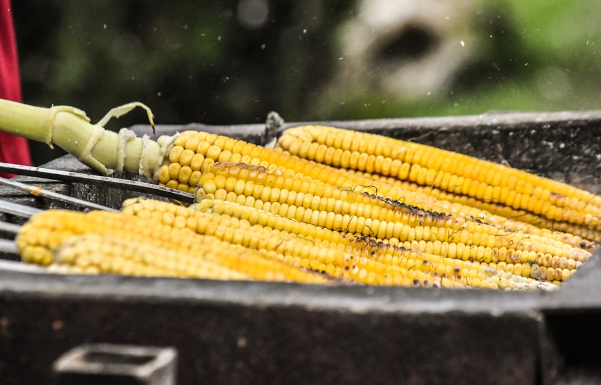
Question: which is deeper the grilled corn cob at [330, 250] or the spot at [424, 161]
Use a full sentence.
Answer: Of the two, the grilled corn cob at [330, 250] and the spot at [424, 161], the farther is the spot at [424, 161].

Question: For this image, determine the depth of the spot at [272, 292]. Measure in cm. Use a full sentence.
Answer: The distance from the camera to the spot at [272, 292] is 29.7 centimeters.

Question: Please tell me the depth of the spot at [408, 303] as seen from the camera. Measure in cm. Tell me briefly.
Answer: The camera depth at the spot at [408, 303] is 29.2 centimeters.

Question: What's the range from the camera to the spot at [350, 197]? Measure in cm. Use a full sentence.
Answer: The distance from the camera to the spot at [350, 197] is 42.0 centimeters.

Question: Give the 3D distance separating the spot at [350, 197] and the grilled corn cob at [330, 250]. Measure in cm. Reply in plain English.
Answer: Straight-line distance, the spot at [350, 197] to the grilled corn cob at [330, 250]: 5.1 centimeters.

